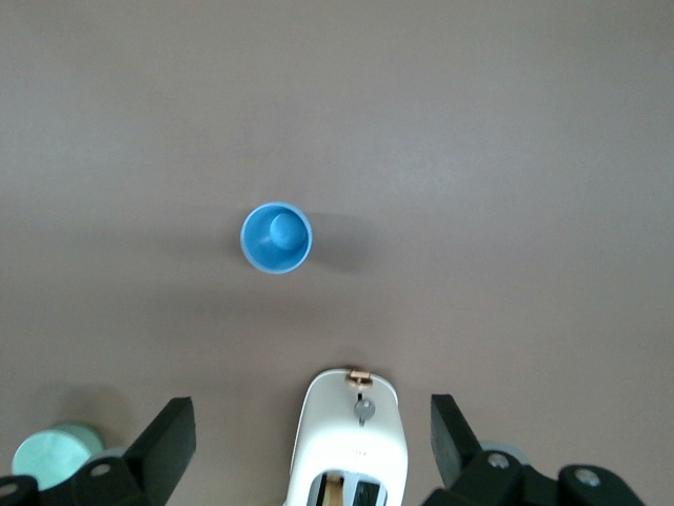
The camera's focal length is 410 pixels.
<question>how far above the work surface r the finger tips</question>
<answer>The drop is 425 millimetres.</answer>
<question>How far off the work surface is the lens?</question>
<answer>The camera is at 578 millimetres.</answer>
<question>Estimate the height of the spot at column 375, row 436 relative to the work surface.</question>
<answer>Its height is 150 millimetres.</answer>
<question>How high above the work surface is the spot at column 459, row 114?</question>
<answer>Its height is 0 millimetres.</answer>
